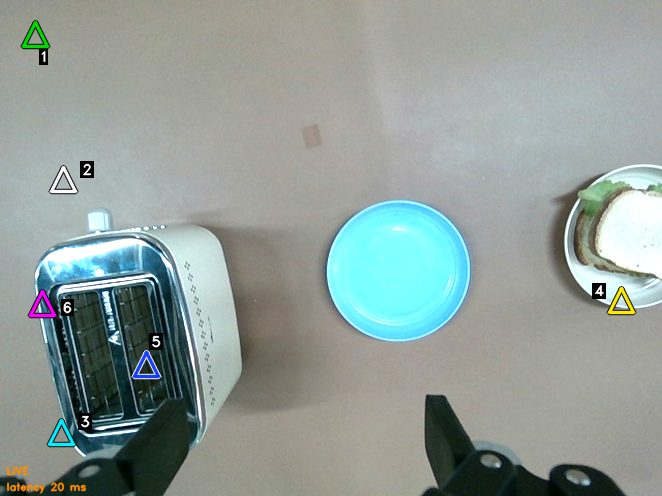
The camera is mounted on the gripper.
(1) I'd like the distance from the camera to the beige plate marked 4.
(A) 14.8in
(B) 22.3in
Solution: (B) 22.3in
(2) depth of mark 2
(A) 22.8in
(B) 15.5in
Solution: (A) 22.8in
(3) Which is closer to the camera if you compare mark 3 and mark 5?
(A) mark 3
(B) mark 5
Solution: (B) mark 5
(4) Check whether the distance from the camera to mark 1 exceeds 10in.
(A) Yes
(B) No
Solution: (A) Yes
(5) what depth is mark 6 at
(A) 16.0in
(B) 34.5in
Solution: (A) 16.0in
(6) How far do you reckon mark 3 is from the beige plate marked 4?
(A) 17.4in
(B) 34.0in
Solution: (B) 34.0in
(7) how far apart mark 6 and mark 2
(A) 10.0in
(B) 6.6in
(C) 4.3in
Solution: (A) 10.0in
